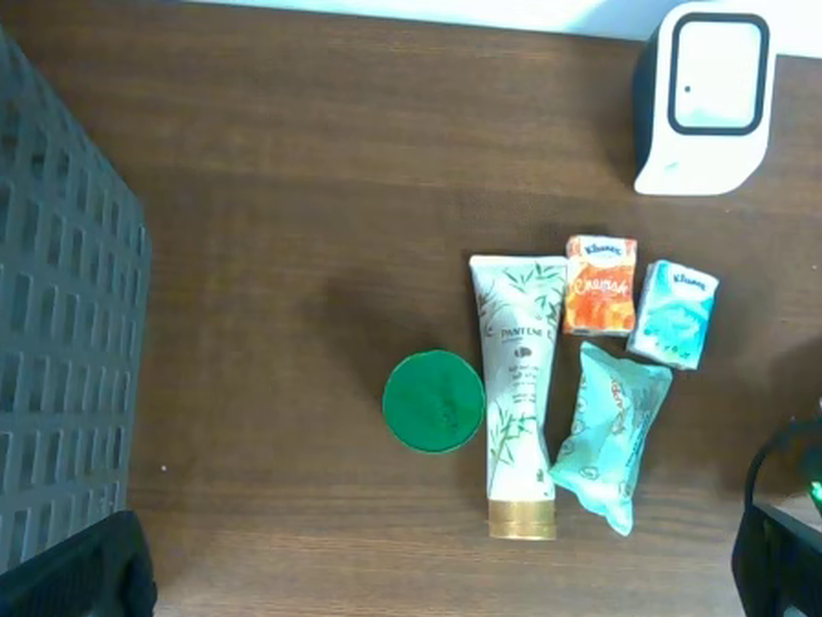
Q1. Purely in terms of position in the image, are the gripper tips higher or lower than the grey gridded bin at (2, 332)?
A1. lower

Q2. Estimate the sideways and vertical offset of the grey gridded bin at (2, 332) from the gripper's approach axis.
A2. 0.202 meters left, then 0.046 meters down

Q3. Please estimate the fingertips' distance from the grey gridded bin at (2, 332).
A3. roughly 0.266 meters

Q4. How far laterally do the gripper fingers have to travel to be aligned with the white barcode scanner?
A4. 0.188 meters right

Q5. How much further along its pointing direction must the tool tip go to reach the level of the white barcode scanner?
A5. roughly 0.401 meters

